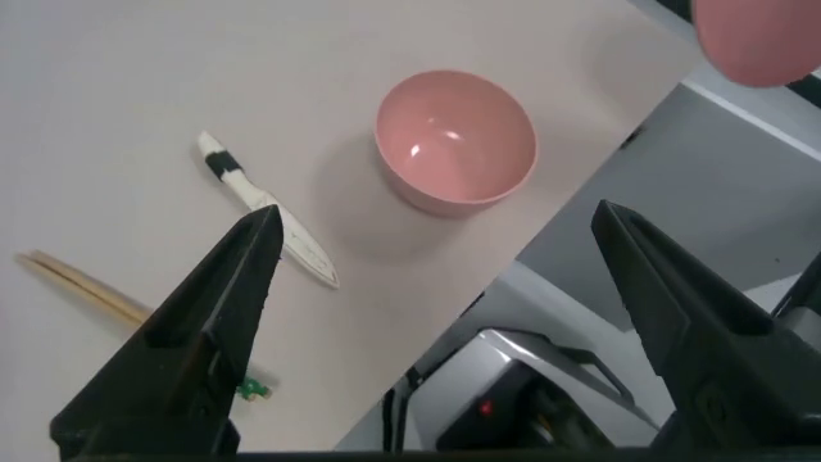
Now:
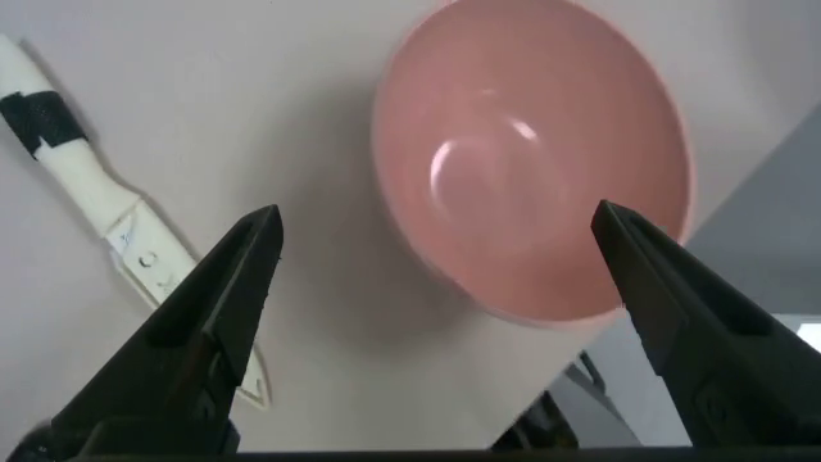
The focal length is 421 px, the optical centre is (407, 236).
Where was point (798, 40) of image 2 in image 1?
[629, 71]
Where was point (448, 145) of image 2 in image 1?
[416, 147]
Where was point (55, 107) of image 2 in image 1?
[226, 156]
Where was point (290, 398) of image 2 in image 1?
[351, 279]
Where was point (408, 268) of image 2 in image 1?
[405, 213]
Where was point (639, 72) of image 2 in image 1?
[497, 92]
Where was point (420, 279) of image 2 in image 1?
[412, 218]
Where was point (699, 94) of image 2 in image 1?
[567, 108]
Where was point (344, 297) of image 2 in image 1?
[372, 229]
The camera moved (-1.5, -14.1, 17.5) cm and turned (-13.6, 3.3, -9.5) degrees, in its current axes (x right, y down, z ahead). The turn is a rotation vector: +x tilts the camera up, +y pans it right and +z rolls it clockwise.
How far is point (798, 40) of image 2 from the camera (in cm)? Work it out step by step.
In image 1: (629, 71)
Lens distortion: small
Corrected for the turn = (629, 71) rotated by (13.6, -3.3, 9.5) degrees = (658, -7)
Parallax in x = 658 - 798 = -140 px
Pixels from centre = 658 - 407 = 251 px
Depth = (focal length * move right - pixels from centre * move ahead) / parallax = (421 * (-1.5) - 251 * 17.5) / (-140) = (-631.5 - 4392.5) / (-140) = -5024 / (-140) = 35.9 cm
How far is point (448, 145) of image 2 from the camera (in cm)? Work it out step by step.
In image 1: (416, 147)
Lens distortion: small
Corrected for the turn = (416, 147) rotated by (13.6, -3.3, 9.5) degrees = (416, 36)
Parallax in y = 36 - 145 = -109 px
Pixels from centre = 36 - 236 = -200 px
Depth = (focal length * move down - pixels from centre * move ahead) / parallax = (421 * (-14.1) - (-200) * 17.5) / (-109) = (-5936.1 - (-3500)) / (-109) = -2436.1 / (-109) = 22.3 cm
